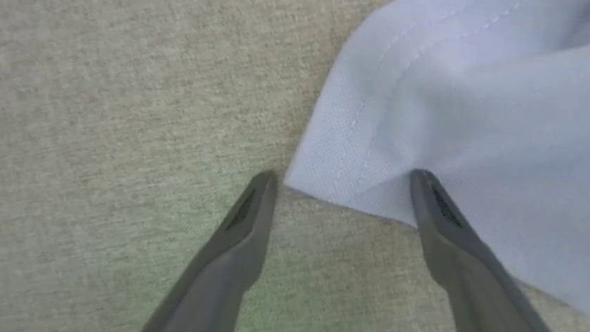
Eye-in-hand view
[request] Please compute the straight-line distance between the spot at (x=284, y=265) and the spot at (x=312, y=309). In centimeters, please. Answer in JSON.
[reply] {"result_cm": 1.6}
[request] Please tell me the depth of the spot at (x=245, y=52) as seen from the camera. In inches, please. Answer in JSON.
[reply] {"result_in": 3.7}
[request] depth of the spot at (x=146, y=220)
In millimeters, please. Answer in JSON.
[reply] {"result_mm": 105}
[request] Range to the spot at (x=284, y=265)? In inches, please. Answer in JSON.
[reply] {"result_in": 4.0}
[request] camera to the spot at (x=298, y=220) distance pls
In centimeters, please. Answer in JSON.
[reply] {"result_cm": 9.9}
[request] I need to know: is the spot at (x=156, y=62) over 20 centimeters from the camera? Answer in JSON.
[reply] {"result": false}
